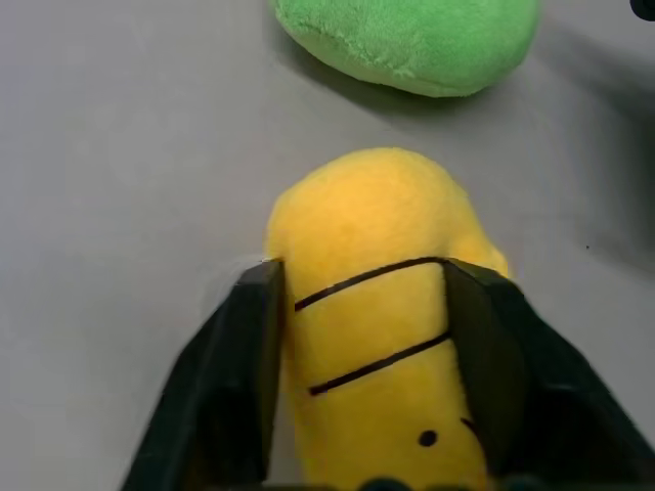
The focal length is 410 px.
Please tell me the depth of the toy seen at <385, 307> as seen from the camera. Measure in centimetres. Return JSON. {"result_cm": 9.1}
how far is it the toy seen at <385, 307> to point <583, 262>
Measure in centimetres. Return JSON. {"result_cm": 10.6}
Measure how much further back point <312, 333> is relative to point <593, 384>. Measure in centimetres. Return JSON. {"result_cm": 3.0}
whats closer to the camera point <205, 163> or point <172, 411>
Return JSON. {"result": "point <172, 411>"}
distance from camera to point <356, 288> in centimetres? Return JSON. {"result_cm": 9.2}
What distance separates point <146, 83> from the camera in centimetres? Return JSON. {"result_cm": 14.6}
